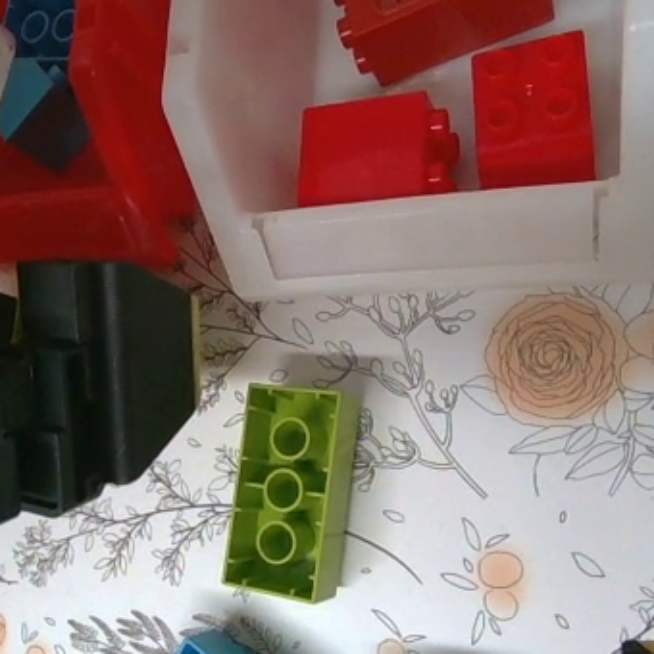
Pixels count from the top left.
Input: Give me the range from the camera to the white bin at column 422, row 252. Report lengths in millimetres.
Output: 206
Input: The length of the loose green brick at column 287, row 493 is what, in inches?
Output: 2.5
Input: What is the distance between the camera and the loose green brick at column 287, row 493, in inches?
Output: 9.3
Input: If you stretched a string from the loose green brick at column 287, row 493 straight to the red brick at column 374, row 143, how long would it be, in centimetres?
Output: 10.8
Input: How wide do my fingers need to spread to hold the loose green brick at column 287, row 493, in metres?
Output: 0.036
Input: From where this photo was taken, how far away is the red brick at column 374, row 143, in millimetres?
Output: 218
